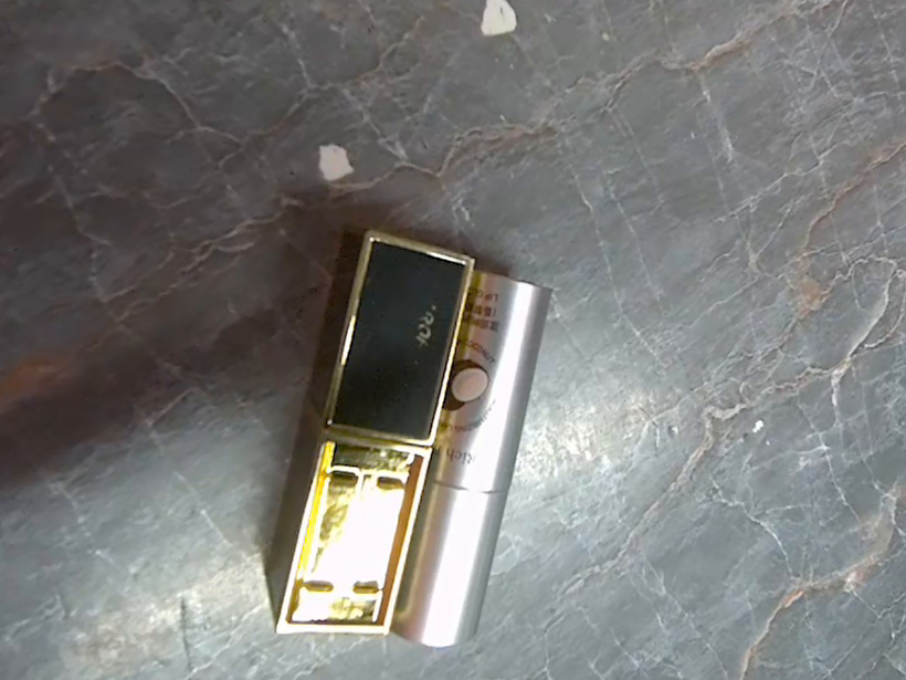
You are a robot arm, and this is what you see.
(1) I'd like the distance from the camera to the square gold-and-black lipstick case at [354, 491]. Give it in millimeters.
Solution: 148 mm
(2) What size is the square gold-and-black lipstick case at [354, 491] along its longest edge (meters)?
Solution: 0.075 m
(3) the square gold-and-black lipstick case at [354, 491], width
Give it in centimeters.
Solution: 2.6 cm
